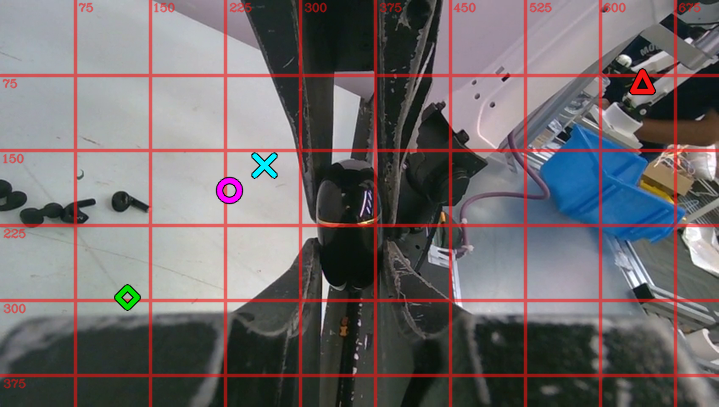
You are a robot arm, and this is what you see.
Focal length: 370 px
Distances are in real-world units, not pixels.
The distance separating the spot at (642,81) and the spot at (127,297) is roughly 58.4 inches.
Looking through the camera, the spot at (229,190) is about 15.4 inches away.
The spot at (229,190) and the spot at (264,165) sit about 2.4 inches from each other.
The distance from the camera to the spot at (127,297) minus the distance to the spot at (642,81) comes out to -34.9 inches.
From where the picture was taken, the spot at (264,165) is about 17.2 inches away.
